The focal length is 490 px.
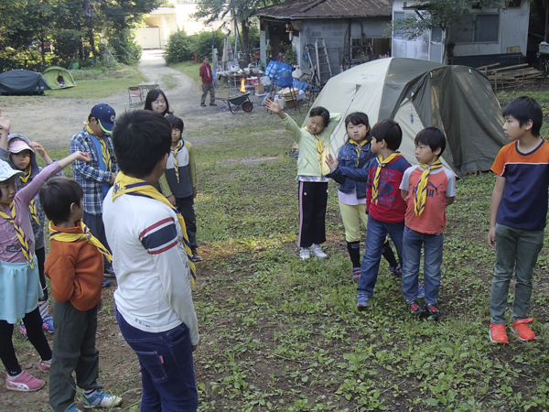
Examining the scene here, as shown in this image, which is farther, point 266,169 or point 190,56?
point 190,56

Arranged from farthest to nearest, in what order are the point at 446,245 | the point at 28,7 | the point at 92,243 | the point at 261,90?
the point at 28,7
the point at 261,90
the point at 446,245
the point at 92,243

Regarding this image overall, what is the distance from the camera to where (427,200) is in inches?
141

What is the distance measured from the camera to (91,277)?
113 inches

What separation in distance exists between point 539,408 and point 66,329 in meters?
2.80

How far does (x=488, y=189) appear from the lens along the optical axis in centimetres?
726

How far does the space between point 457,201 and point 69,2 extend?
33501mm

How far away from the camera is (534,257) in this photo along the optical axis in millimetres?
3328

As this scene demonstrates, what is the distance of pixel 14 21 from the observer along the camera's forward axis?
1121 inches

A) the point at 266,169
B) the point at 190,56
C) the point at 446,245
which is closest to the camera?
the point at 446,245

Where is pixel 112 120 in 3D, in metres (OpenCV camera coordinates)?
(-1.45, -0.76, 4.34)

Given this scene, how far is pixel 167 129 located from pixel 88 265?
4.07ft

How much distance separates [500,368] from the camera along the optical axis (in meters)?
3.18

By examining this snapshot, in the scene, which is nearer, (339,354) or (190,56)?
(339,354)

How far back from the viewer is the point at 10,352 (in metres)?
3.25

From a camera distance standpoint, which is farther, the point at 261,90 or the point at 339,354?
the point at 261,90

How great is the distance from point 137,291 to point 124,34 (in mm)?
39508

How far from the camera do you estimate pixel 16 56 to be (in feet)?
104

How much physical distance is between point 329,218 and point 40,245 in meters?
3.79

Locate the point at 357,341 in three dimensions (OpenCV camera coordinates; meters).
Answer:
(0.62, 1.01, 3.65)

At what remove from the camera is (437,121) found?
26.4 feet

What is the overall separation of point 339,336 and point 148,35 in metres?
58.7

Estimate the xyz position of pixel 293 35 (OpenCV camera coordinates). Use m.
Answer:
(0.82, -7.46, 21.30)
